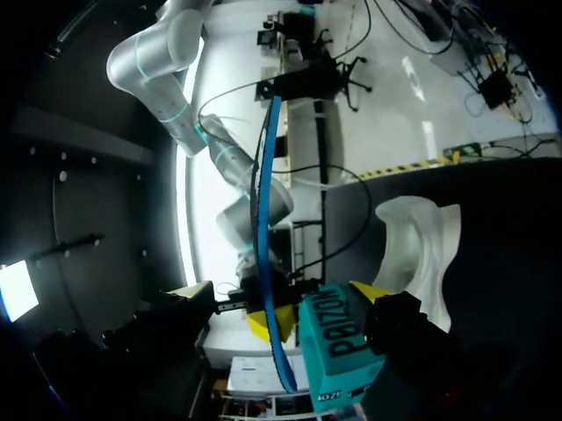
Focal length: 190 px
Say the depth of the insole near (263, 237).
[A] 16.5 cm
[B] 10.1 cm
B
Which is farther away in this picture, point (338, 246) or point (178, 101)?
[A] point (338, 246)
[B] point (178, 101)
A
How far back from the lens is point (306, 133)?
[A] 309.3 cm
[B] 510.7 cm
A
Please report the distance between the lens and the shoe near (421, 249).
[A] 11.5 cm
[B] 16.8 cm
B
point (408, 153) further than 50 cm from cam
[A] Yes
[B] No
A
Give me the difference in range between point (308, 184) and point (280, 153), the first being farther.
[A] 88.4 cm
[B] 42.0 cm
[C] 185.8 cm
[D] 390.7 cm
B
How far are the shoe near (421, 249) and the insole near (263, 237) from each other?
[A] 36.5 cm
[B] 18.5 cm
B
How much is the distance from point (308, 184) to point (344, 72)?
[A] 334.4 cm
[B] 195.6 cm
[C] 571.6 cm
B
